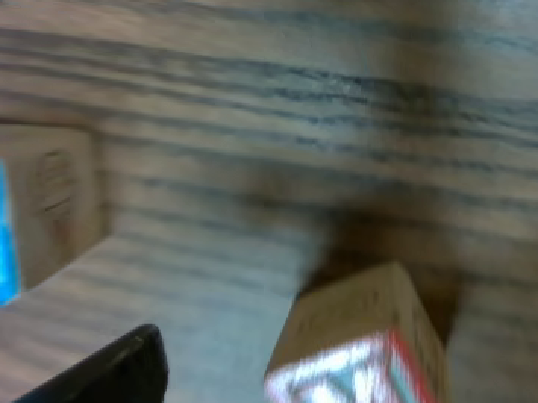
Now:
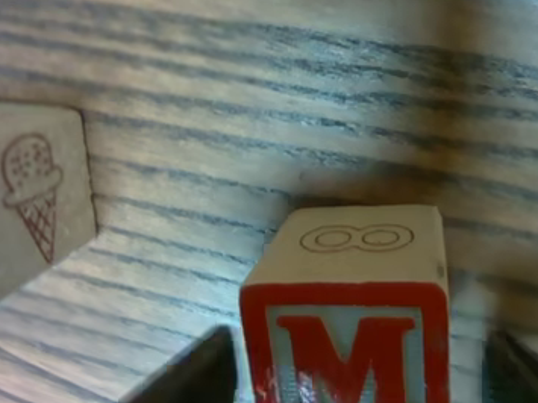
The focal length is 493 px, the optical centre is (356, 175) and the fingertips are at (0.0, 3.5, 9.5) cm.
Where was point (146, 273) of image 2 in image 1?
[146, 272]
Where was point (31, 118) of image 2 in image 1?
[54, 139]
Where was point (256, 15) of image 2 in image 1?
[244, 53]
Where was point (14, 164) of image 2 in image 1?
[41, 177]
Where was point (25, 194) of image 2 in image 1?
[48, 203]
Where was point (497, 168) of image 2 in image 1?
[441, 177]
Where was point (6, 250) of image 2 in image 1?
[34, 250]
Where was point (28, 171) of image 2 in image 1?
[51, 184]
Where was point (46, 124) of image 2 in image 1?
[66, 144]
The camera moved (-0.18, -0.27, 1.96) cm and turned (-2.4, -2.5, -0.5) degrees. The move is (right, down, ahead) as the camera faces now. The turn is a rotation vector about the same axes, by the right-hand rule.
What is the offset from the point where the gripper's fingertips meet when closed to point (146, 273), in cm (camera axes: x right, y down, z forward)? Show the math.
Same point in image 1: (146, 272)
Lens distortion: small
Corrected for the turn = (146, 272) rotated by (2.4, 2.5, 0.5) degrees = (172, 248)
Disparity in x = 172 - 146 = 26 px
Pixels from centre = 172 - 356 = -184 px
Depth = (focal length * move right - pixels from centre * move ahead) / disparity = (493 * (-0.18) - (-184) * 1.96) / 26 = (-88.74 - (-360.64)) / 26 = 271.9 / 26 = 10.5 cm
Right of the camera = (x - centre x) * depth / focal length = (146 - 356) * 10.5 / 493 = -4.5 cm
Down from the camera = (y - centre y) * depth / focal length = (273 - 175) * 10.5 / 493 = 2.1 cm
From the fingertips = (right, down, depth) - fingertips = (-4.5, 2.1, 10.5) - (0.0, 3.5, 9.5) = (-4.5, -1.4, 1.0) cm
Between the fingers? maybe
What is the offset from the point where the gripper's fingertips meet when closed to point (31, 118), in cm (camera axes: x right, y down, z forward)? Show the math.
Same point in image 1: (54, 139)
Lens distortion: small
Corrected for the turn = (54, 139) rotated by (2.4, 2.5, 0.5) degrees = (82, 117)
Disparity in x = 82 - 31 = 51 px
Pixels from centre = 82 - 356 = -274 px
Depth = (focal length * move right - pixels from centre * move ahead) / disparity = (493 * (-0.18) - (-274) * 1.96) / 51 = (-88.74 - (-537.04)) / 51 = 448.3 / 51 = 8.8 cm
Right of the camera = (x - centre x) * depth / focal length = (31 - 356) * 8.8 / 493 = -5.8 cm
Down from the camera = (y - centre y) * depth / focal length = (118 - 175) * 8.8 / 493 = -1.0 cm
From the fingertips = (right, down, depth) - fingertips = (-5.8, -1.0, 8.8) - (0.0, 3.5, 9.5) = (-5.8, -4.5, -0.7) cm
Between the fingers? no
